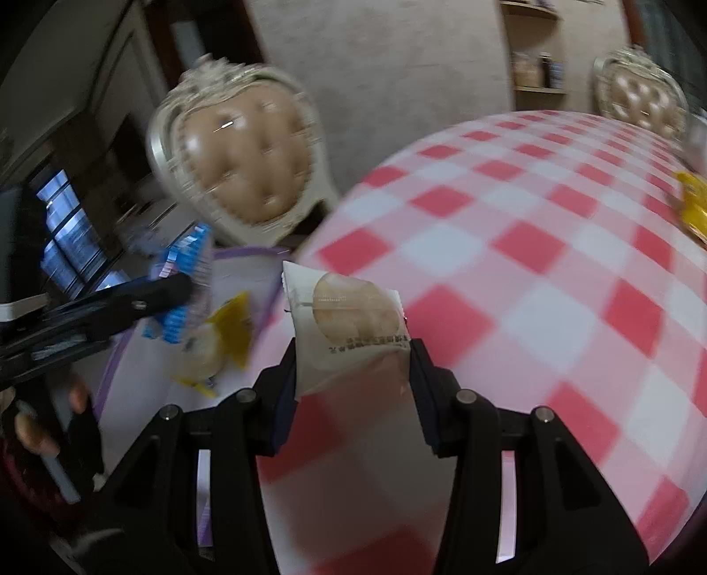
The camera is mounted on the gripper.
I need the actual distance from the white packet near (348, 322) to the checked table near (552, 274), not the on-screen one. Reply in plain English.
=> It's about 155 mm.
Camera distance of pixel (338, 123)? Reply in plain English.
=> Approximately 1072 mm.
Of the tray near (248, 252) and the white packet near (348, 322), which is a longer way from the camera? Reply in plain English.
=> The tray is deeper.
